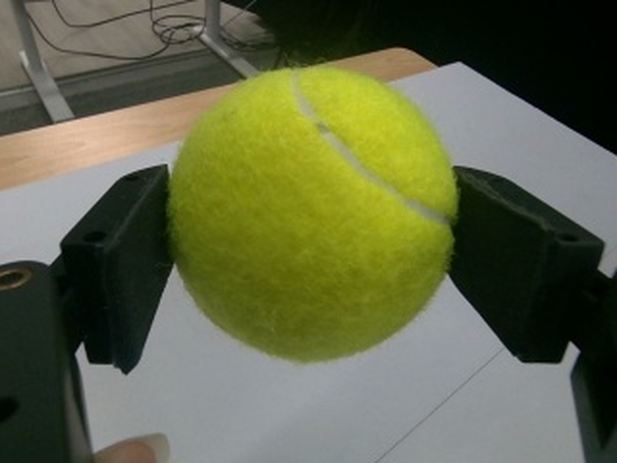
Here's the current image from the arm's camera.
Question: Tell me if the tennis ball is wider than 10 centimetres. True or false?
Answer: false

